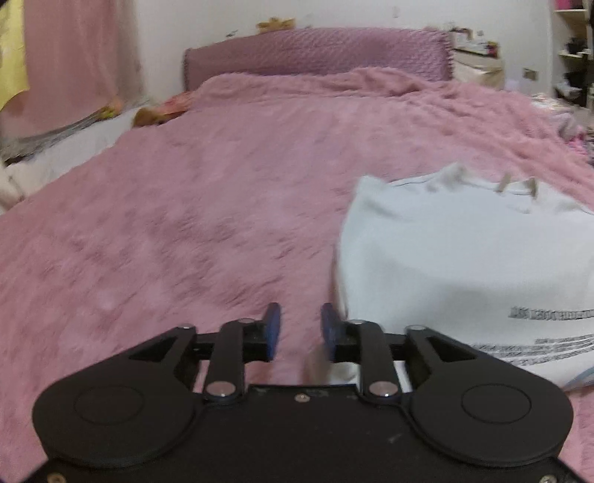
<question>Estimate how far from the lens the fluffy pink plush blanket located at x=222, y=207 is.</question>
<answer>34.6 cm</answer>
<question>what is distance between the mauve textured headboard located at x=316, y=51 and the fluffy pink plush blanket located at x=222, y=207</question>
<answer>173.9 cm</answer>
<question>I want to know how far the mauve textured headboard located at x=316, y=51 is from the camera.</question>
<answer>154.1 cm</answer>
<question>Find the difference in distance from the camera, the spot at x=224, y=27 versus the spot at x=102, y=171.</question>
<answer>104.5 cm</answer>
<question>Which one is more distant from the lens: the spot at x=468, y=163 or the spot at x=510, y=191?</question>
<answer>The spot at x=468, y=163</answer>
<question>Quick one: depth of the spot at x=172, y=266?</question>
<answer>26.1 cm</answer>
